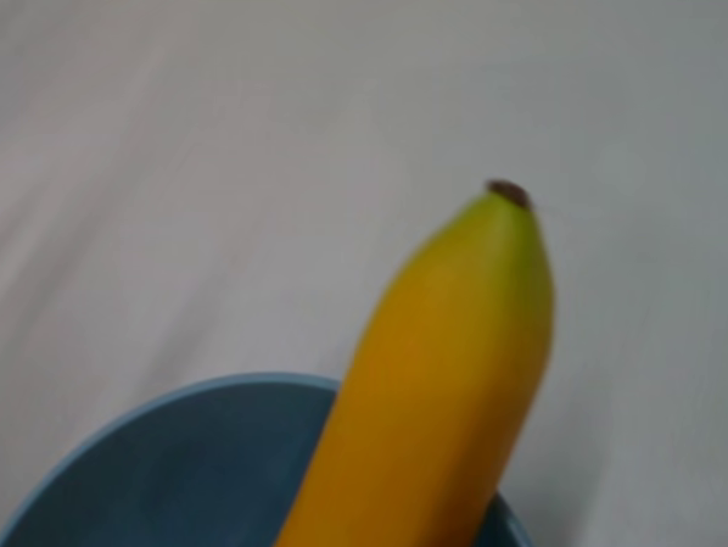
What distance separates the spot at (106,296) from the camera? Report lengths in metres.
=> 0.331 metres
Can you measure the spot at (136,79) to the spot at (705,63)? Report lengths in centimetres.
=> 27.8 centimetres
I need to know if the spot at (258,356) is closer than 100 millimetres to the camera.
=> nope
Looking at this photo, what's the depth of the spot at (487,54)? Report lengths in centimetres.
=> 33.4 centimetres
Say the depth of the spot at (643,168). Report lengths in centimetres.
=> 28.3 centimetres
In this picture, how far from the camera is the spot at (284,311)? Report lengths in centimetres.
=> 30.0 centimetres
